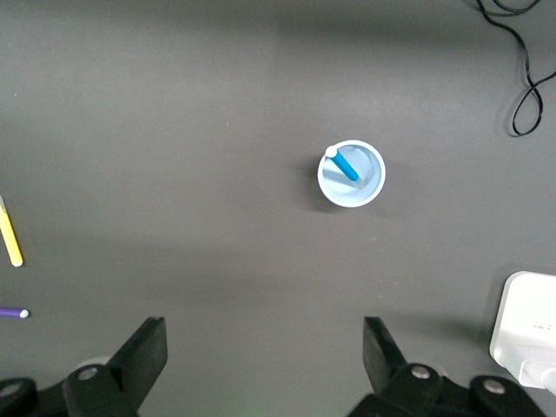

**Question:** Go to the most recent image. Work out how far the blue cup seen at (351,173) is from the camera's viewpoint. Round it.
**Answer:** About 0.49 m from the camera.

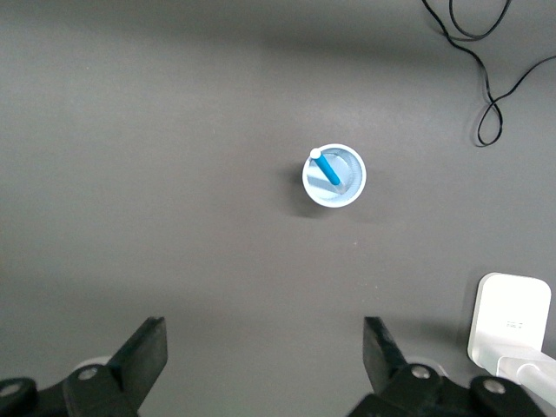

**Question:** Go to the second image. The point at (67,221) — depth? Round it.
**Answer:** Roughly 0.58 m.

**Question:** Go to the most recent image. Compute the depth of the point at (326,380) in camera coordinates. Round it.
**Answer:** It's roughly 0.60 m from the lens.

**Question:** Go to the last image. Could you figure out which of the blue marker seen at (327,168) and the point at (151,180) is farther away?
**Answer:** The point at (151,180) is more distant.

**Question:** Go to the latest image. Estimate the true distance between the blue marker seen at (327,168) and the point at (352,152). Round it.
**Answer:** roughly 0.04 m

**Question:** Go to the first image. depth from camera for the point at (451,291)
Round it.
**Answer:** 0.57 m from the camera.

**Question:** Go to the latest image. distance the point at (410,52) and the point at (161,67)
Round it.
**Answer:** About 0.42 m.

